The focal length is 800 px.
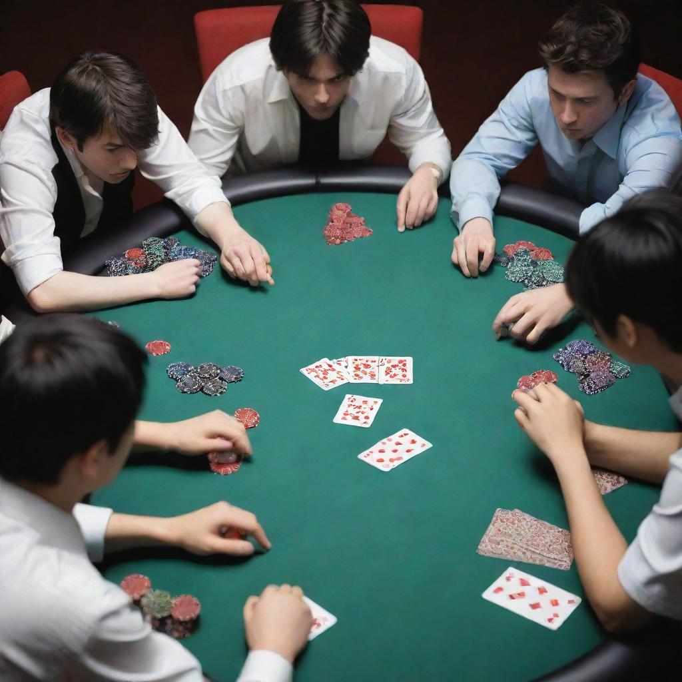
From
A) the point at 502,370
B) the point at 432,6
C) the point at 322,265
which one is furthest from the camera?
the point at 432,6

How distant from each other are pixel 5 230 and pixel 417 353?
4.05 feet

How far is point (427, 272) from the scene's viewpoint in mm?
2367

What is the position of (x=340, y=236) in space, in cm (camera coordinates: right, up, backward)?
(0, 33, -251)

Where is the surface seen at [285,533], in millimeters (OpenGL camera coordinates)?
(-107, -371, -1544)

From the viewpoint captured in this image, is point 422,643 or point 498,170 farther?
point 498,170

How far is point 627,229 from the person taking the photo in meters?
1.41

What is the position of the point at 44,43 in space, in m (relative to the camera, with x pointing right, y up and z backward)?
(-1.56, 1.56, -4.22)

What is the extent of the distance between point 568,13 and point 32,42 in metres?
2.91

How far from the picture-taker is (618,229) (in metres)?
1.42

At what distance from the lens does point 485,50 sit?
4.46 metres

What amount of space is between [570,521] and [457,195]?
1382mm

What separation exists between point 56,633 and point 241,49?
245 centimetres

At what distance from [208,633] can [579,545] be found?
0.67 meters

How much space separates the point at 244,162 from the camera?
3268 mm

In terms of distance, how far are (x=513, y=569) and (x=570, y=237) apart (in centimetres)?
137

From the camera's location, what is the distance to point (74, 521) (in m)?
1.28

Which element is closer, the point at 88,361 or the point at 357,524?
the point at 88,361

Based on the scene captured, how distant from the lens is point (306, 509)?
1597 millimetres

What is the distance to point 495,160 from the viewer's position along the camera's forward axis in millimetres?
2848

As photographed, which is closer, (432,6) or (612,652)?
(612,652)

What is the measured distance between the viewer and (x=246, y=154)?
10.6ft

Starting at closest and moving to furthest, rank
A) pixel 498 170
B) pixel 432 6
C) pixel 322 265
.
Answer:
1. pixel 322 265
2. pixel 498 170
3. pixel 432 6
